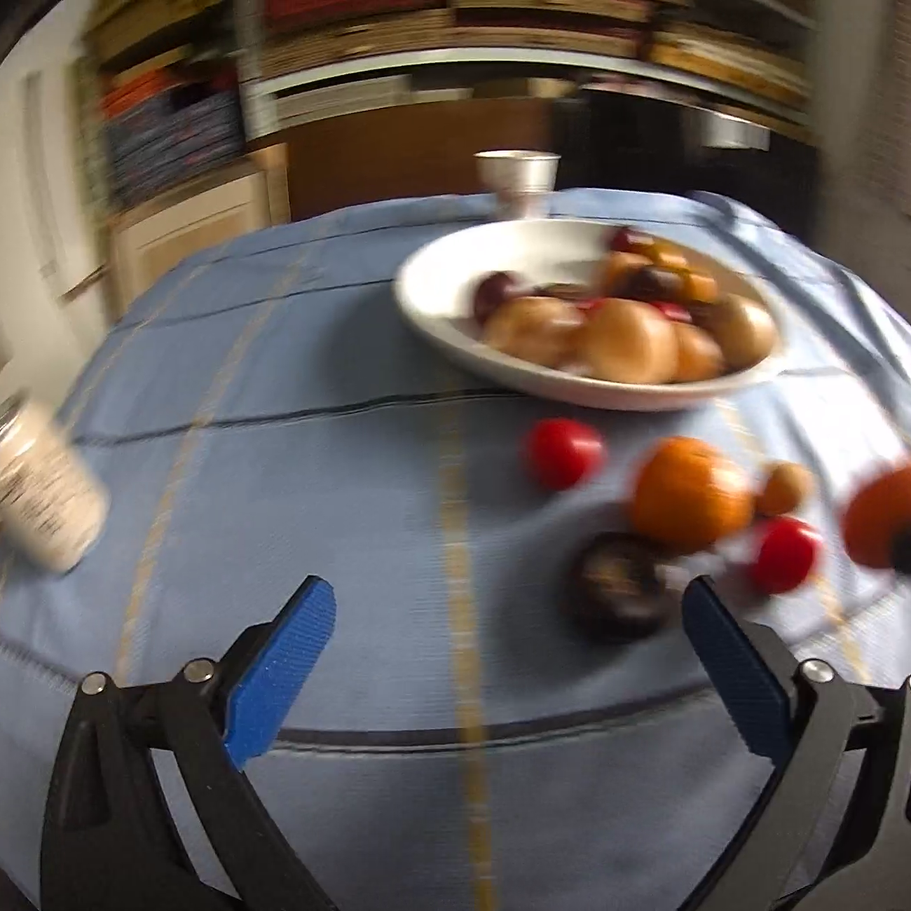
Depth to the red tomato located at <562, 450>, please. In inches, please. Just the number.
Answer:
6.8
i wonder if the red tomato located at <562, 450> is wider than 0.5 inches
(Y/N)
Answer:
Y
How far is the red tomato located at <562, 450> from the white fruit bowl located at <437, 279> in inches? Just the number.
Answer:
6.9
